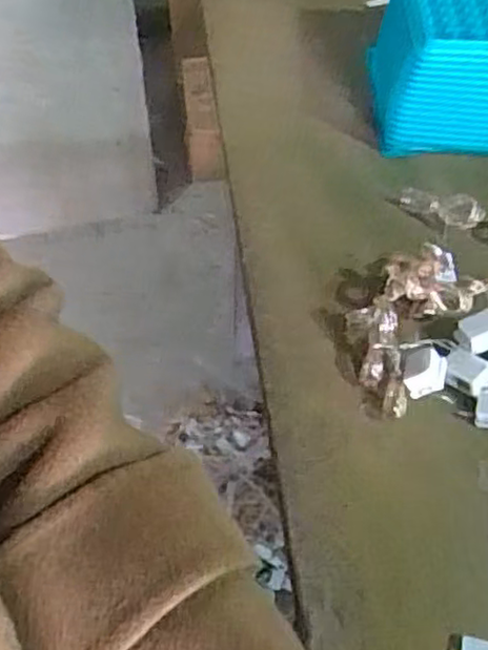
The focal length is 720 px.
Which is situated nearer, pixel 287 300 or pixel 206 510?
pixel 206 510

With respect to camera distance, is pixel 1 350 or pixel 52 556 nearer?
pixel 52 556

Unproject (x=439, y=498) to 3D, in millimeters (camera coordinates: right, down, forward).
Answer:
(102, 91, 378)

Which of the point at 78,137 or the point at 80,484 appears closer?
the point at 80,484

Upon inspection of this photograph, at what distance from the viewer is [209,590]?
22.2 cm

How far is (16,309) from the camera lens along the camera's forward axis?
0.274m

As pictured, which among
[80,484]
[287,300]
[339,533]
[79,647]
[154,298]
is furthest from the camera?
[154,298]

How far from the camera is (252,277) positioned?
1.517 feet

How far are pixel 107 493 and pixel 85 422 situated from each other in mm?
27

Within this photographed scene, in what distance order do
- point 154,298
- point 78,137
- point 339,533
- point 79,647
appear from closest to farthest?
point 79,647, point 339,533, point 78,137, point 154,298

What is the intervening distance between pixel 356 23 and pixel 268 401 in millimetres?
391

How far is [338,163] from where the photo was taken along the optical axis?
504mm

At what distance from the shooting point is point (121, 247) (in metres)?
1.347

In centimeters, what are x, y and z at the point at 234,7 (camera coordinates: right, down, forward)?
(-0.9, -25.9, 60.4)

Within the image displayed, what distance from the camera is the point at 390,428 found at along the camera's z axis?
1.323 ft

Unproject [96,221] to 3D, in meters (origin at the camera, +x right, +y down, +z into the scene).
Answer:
(-0.278, -0.194, 1.354)

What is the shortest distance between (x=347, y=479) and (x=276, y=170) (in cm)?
22.2

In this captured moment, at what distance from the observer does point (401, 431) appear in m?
0.403

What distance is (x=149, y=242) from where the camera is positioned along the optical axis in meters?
1.357

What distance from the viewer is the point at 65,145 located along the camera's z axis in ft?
3.988

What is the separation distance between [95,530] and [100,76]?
99.7 cm

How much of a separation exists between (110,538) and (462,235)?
334 millimetres

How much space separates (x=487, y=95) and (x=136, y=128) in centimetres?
81.2
